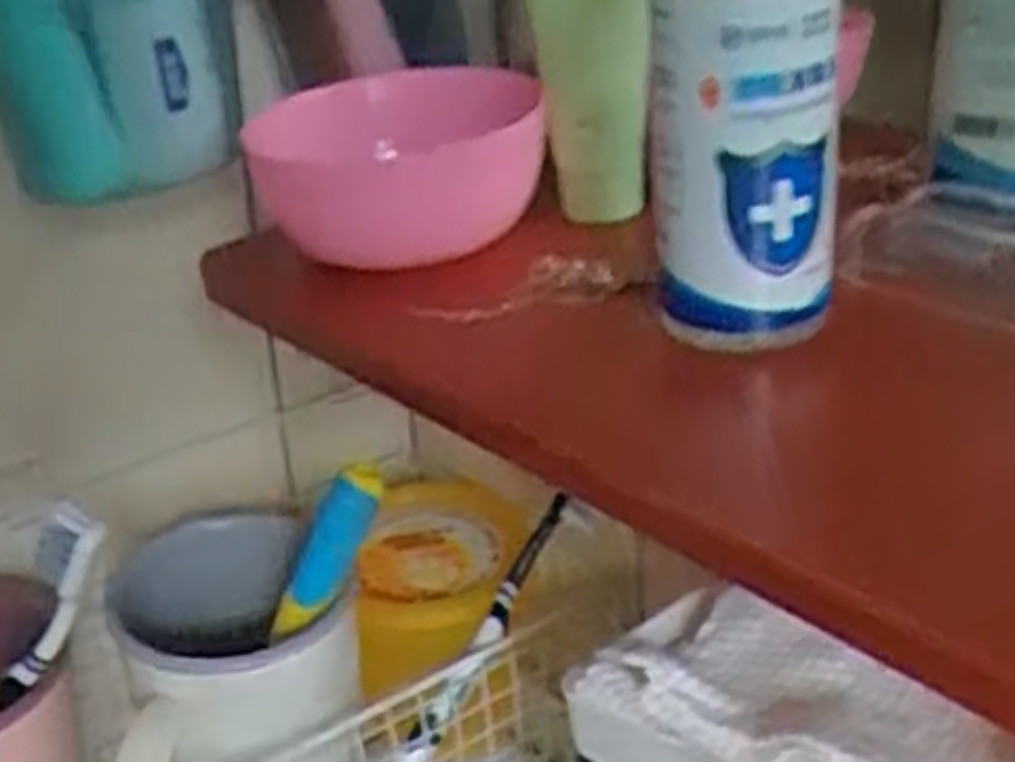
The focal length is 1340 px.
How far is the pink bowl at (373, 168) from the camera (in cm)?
35.5
